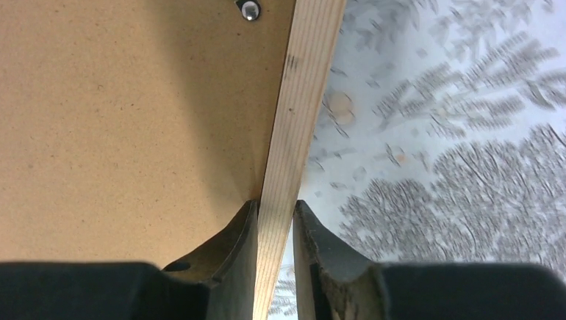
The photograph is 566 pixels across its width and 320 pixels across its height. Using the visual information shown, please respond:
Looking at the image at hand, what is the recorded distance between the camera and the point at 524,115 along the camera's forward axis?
0.14 m

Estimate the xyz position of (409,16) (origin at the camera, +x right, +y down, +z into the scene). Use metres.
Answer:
(0.048, -0.055, 0.123)

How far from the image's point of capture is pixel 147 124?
0.482 ft

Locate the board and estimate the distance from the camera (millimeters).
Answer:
(109, 98), 143 millimeters

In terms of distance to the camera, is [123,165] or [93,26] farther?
[123,165]

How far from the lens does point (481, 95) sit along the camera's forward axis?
0.440 ft

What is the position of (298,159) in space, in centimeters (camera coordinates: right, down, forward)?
(0.7, 0.0, 14.2)

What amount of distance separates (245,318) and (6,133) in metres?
0.15

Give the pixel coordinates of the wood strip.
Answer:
[309,76]

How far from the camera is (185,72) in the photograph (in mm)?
134

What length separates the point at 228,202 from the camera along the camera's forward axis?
164 mm

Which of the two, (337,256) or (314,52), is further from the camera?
(314,52)

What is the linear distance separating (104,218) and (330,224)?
127 millimetres

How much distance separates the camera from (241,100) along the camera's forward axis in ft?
0.46

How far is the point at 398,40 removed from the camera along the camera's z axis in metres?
0.13

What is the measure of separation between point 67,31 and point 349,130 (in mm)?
128

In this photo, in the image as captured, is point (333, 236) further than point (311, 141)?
No

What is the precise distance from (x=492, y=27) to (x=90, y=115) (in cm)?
17.5

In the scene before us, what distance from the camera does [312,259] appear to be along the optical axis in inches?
3.35
